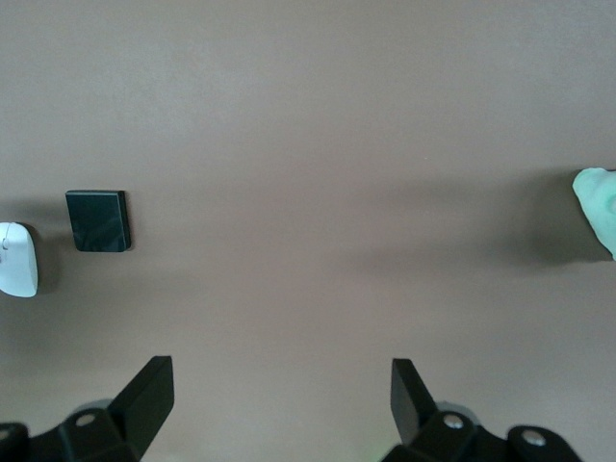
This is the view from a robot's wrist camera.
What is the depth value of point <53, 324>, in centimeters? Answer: 56 centimeters
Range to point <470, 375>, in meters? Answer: 0.56 meters
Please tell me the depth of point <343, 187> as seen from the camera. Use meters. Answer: 0.48 meters
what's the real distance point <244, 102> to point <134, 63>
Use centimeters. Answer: 14 centimeters
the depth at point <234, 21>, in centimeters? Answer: 43 centimeters
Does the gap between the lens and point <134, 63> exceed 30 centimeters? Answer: yes
